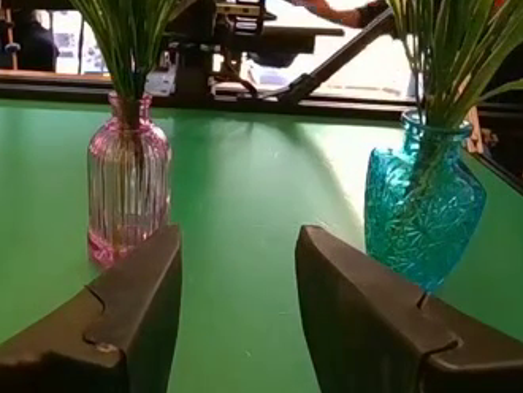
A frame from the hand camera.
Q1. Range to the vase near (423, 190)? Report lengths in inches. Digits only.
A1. 13.4

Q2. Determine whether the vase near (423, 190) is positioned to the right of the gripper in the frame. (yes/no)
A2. yes

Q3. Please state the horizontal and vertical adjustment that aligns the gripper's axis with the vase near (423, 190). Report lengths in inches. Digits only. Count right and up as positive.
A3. 5.6, -3.2

